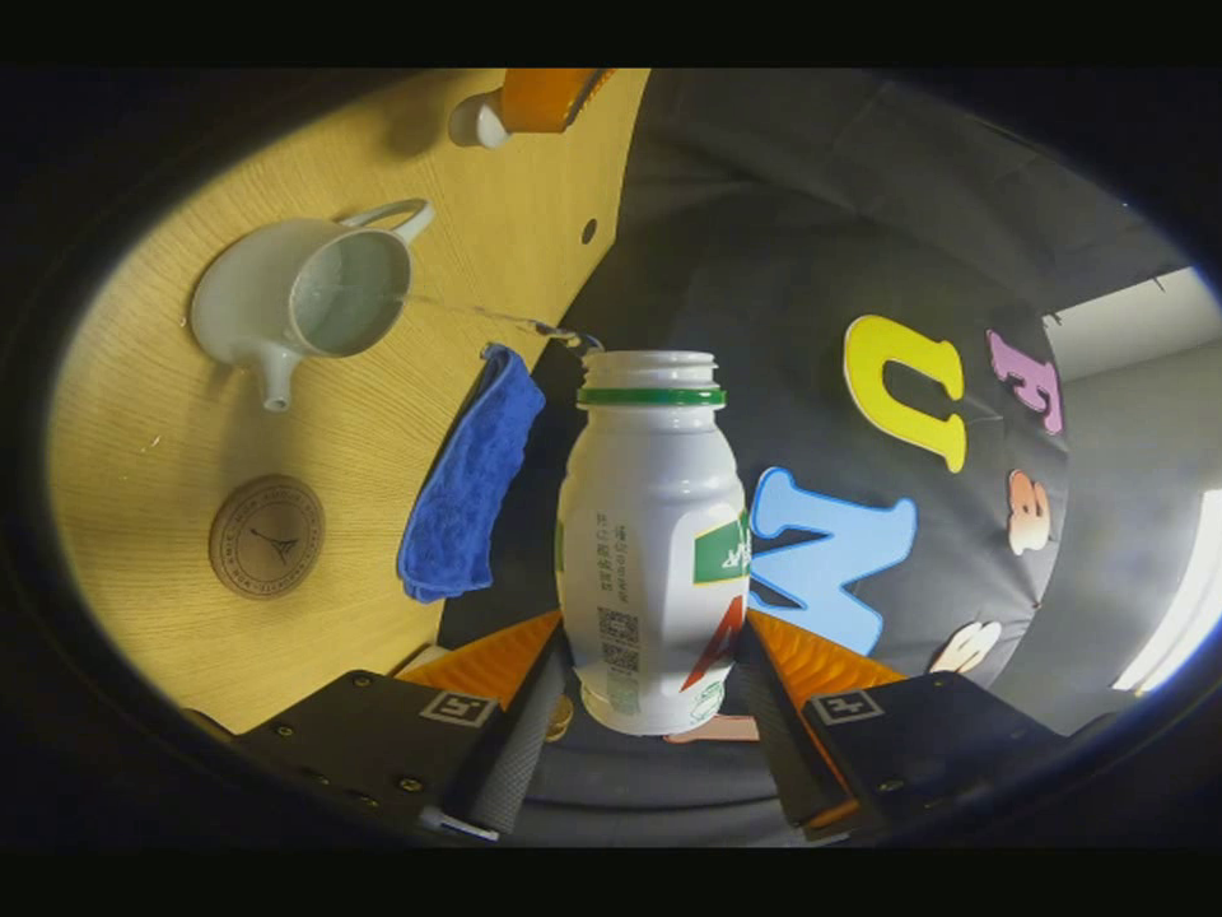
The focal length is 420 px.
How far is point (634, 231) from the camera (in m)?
0.507
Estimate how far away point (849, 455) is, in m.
0.540
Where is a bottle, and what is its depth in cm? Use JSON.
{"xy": [651, 498], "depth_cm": 9.6}
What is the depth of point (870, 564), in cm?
51.9
